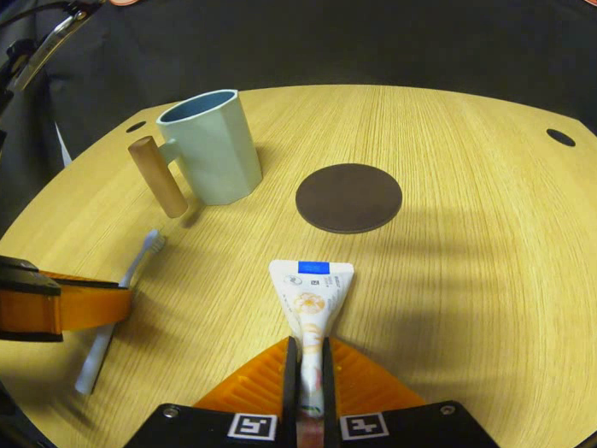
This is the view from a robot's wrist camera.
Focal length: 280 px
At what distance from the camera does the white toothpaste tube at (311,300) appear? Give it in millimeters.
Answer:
I'd say 144 mm.
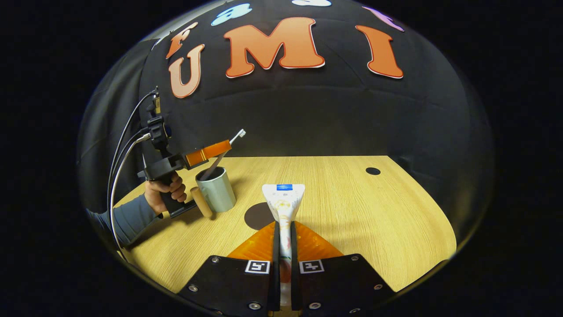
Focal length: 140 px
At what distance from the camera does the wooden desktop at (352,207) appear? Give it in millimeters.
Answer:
I'd say 267 mm.
